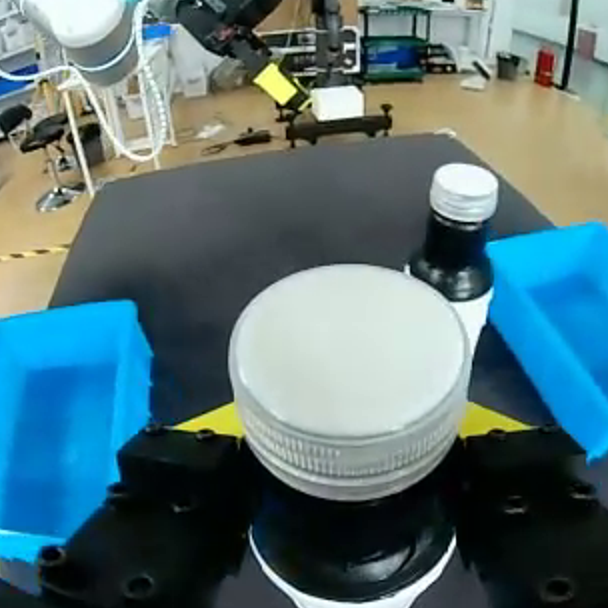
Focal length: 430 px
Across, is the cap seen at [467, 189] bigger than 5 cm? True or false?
false
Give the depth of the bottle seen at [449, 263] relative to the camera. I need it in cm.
26.3 cm, roughly.
